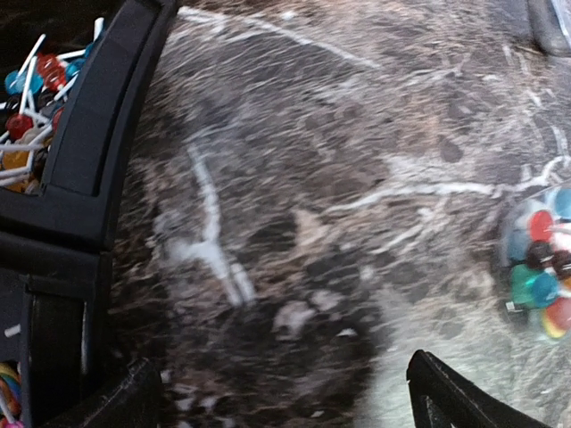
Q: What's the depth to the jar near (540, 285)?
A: 9.6 cm.
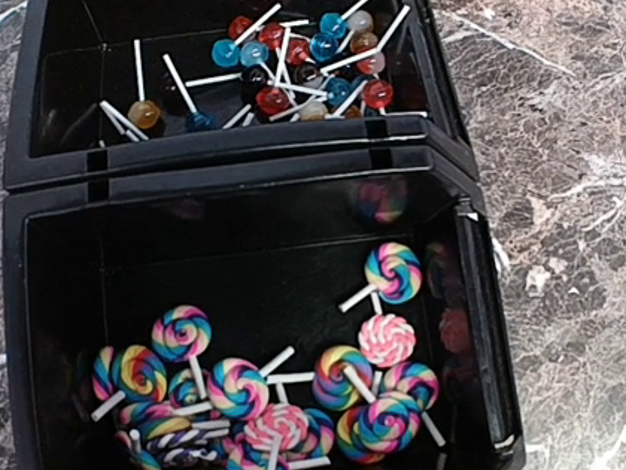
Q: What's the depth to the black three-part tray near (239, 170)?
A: 15.5 cm.
